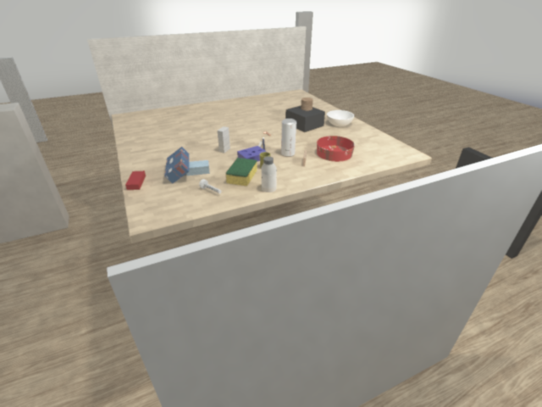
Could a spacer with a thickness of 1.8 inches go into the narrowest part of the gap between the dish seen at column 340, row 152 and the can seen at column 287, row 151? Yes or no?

yes

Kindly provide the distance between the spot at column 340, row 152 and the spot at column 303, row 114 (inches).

13.4

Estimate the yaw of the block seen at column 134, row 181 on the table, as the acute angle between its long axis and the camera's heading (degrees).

5

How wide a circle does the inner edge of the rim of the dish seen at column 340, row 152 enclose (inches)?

5.6

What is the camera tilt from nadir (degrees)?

55

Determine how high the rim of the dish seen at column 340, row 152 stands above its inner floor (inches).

1.6

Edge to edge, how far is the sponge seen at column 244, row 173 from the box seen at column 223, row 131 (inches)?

5.3

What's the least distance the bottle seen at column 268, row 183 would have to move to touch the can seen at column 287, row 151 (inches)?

8.2

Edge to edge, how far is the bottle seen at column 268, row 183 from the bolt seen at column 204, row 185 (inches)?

5.1

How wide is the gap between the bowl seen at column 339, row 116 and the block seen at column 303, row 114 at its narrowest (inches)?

0.6

